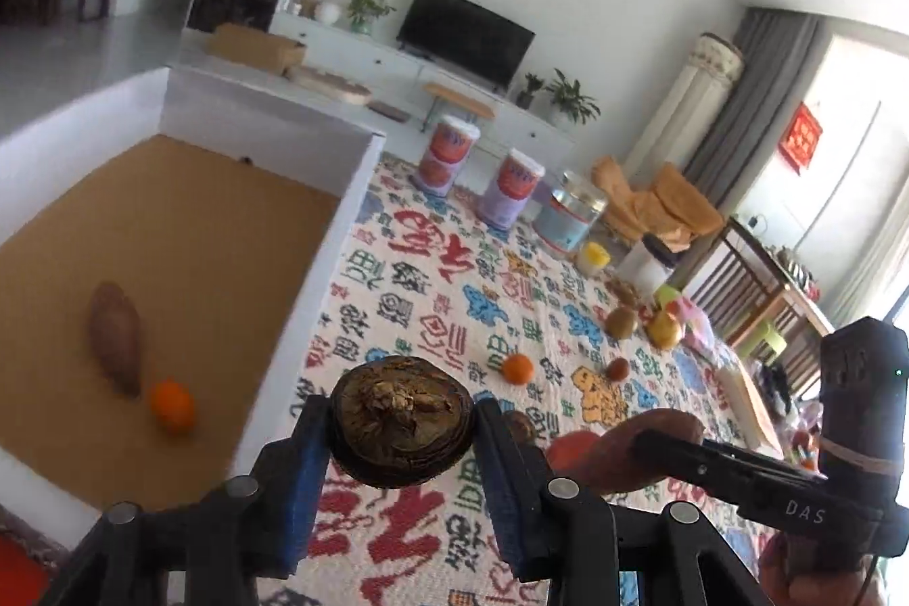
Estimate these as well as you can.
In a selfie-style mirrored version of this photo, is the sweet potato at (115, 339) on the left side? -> No
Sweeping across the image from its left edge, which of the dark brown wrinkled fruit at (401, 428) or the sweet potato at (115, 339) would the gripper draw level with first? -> The sweet potato
